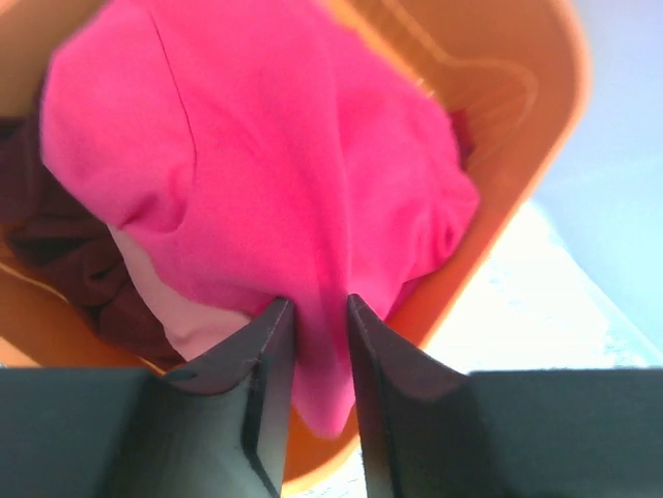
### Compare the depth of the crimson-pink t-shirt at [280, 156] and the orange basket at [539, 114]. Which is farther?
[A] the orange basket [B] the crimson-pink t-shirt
[A] the orange basket

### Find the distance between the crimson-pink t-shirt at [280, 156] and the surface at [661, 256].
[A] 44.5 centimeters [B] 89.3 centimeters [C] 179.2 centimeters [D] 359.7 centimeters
[A] 44.5 centimeters

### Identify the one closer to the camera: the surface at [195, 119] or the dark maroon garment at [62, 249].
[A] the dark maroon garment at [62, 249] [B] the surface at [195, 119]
[B] the surface at [195, 119]

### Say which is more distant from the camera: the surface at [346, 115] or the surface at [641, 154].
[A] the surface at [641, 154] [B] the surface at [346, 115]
[A] the surface at [641, 154]

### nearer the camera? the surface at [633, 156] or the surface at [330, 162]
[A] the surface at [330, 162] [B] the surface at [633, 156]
[A] the surface at [330, 162]

